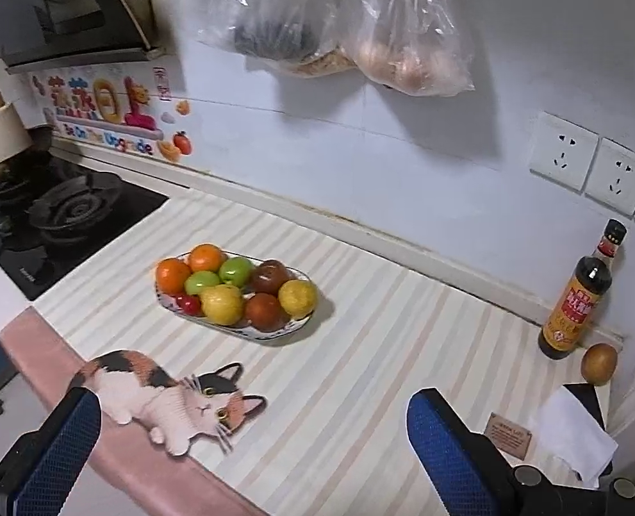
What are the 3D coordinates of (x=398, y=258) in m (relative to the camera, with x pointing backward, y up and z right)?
(-0.714, 0.000, 0.149)

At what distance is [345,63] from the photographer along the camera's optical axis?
0.519 m

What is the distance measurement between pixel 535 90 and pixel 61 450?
1.869ft

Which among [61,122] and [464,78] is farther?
[61,122]

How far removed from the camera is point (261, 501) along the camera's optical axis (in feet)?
1.313

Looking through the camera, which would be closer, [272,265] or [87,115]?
[272,265]

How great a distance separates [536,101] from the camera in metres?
0.439

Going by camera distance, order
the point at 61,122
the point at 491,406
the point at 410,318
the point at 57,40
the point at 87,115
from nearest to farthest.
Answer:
the point at 491,406 < the point at 410,318 < the point at 57,40 < the point at 87,115 < the point at 61,122

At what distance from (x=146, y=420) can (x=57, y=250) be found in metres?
0.496

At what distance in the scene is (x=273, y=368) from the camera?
547 mm

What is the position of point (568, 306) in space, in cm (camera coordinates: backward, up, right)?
(-50.8, -6.5, 38.1)

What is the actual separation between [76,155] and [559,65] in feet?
4.322

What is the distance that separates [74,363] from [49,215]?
0.462 meters

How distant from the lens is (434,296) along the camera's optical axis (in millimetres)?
662

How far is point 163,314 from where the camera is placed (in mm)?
616

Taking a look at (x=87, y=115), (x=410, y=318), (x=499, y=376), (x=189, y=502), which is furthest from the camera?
(x=87, y=115)

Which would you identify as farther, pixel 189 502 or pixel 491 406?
pixel 491 406

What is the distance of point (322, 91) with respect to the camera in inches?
23.86

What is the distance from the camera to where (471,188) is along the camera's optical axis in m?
0.572

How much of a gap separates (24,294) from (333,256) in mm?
623

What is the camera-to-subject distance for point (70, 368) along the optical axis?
519 millimetres

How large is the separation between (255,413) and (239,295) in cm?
17.3

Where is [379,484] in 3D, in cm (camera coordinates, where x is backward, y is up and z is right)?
(-42.2, -27.0, 8.5)
